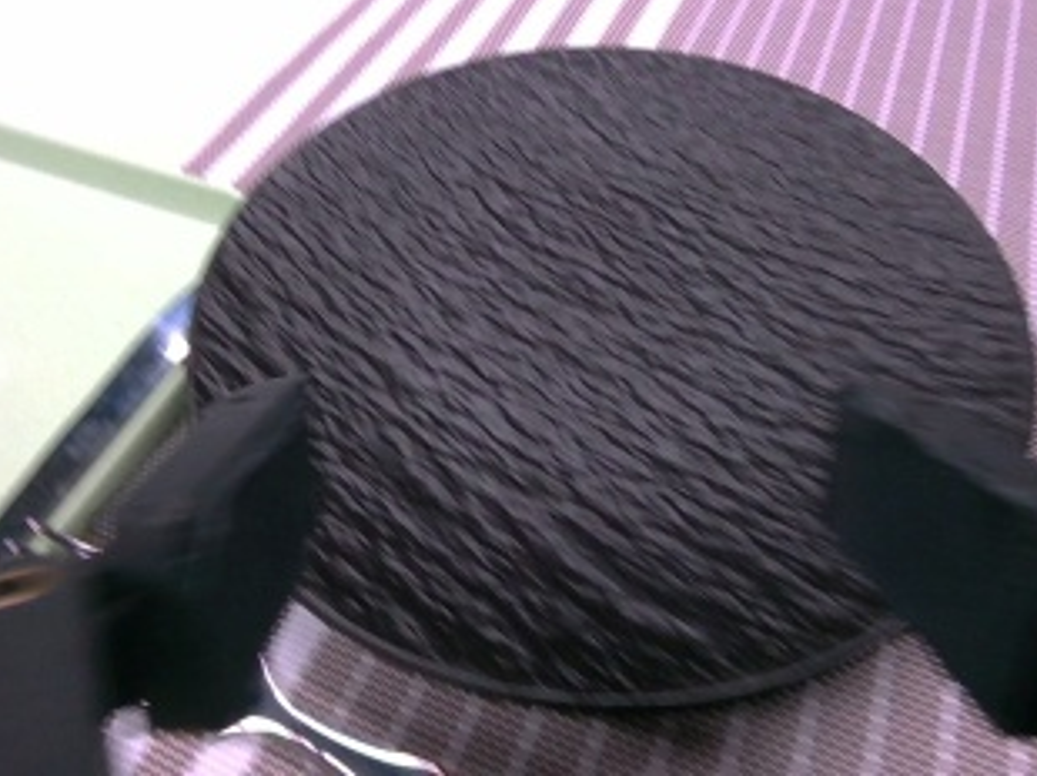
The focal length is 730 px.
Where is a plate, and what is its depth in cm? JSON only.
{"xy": [620, 359], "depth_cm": 18.9}
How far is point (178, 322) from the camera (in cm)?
20.8
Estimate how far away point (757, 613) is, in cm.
13.9
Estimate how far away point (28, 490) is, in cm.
17.8
